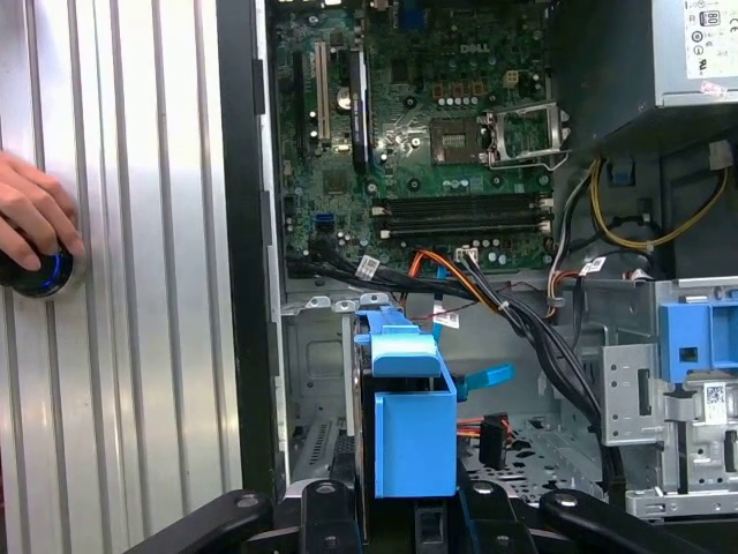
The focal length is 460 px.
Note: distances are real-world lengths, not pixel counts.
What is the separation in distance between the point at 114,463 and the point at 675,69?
0.551 metres

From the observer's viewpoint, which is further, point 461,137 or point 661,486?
point 461,137

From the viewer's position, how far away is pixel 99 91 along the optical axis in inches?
17.09

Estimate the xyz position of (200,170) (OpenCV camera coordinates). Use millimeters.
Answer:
(-159, -107, 435)

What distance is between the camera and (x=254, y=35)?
260 mm

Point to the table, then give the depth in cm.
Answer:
[151,347], 43.8 cm

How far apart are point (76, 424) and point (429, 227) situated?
385mm

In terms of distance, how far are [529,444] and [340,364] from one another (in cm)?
18.0

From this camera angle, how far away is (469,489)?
0.111m

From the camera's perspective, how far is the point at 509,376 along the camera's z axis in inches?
10.35

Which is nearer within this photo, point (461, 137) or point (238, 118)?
point (238, 118)

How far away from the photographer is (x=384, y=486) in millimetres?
109

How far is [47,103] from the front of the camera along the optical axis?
435mm

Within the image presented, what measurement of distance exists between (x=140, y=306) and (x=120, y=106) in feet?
0.631

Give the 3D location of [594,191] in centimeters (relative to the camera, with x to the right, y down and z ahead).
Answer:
(19.6, -7.8, 39.0)

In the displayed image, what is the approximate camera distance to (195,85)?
434 mm

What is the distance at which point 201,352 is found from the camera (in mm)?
437

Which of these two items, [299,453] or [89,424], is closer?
[299,453]
